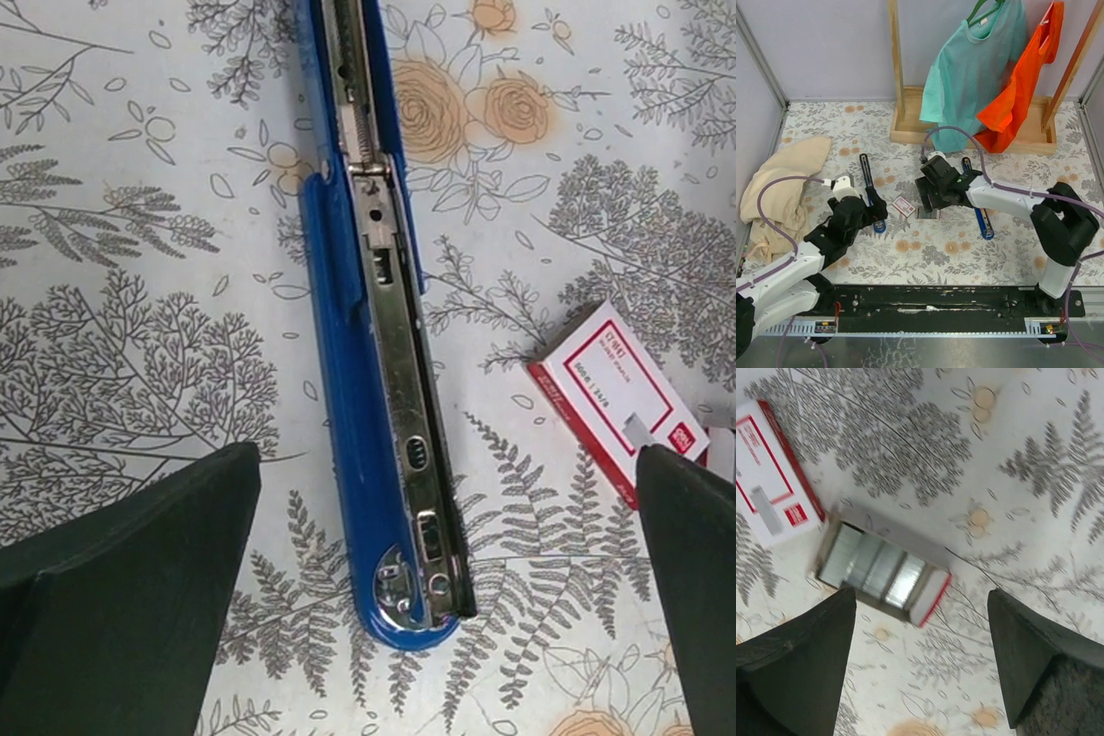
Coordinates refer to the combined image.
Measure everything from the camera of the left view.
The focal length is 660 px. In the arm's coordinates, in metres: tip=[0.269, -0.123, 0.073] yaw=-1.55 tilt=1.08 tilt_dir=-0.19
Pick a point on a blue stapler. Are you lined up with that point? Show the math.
Blue stapler: pixel (376, 321)
Where the gripper would land if it went straight down: (399, 463)
Offset right in the picture: about -0.008 m
Offset up in the picture: about 0.040 m
Picture right, in the arm's axes = (cos(yaw), sin(yaw)) = (cos(-1.55), sin(-1.55)) = (0.021, -1.000)
Picture up, in the arm's axes = (-sin(yaw), cos(yaw)) = (1.000, 0.021)
Move = offset right * picture right + offset up * picture up = -0.008 * (0.021, -1.000) + 0.040 * (1.000, 0.021) = (0.040, 0.009) m
New position = tip + move = (0.269, -0.123) + (0.040, 0.009) = (0.309, -0.114) m
Length of the move = sqrt(0.040^2 + 0.009^2) = 0.041 m
Lined up (within 0.02 m)? 0.041 >= 0.02, so no
